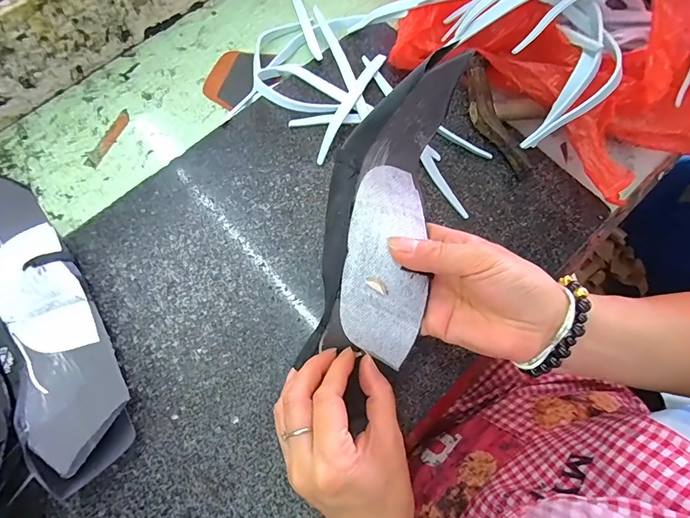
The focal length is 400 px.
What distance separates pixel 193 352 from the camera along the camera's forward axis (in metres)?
0.340

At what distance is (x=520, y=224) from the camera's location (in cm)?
38.1

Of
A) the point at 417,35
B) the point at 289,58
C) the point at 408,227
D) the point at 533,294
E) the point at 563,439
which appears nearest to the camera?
the point at 533,294

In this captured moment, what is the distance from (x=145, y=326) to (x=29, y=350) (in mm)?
83

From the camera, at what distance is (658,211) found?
0.880m

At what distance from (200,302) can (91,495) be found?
165 mm

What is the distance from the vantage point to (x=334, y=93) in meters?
0.417

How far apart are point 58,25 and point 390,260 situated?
1.405 ft

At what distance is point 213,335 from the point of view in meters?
0.344

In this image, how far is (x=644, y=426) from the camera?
24.8 cm

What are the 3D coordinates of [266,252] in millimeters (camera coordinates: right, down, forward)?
(-73, -6, 369)

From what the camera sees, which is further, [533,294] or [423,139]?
[423,139]

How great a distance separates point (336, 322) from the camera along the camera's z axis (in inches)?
10.74

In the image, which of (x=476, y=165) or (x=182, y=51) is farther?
(x=182, y=51)

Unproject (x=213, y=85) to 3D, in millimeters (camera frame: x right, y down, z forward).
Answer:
(-152, -200, 459)

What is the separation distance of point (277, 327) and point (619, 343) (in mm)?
249

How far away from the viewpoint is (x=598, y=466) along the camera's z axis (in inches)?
9.84

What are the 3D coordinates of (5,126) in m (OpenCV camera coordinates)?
(-0.375, -0.146, 0.439)

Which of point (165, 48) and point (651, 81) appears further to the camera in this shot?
point (165, 48)

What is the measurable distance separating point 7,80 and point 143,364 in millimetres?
335

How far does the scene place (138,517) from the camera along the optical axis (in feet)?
0.991

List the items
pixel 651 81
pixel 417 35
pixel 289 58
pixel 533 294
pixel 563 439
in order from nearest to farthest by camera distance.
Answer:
pixel 533 294
pixel 563 439
pixel 651 81
pixel 417 35
pixel 289 58

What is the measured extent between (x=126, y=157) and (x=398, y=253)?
344mm
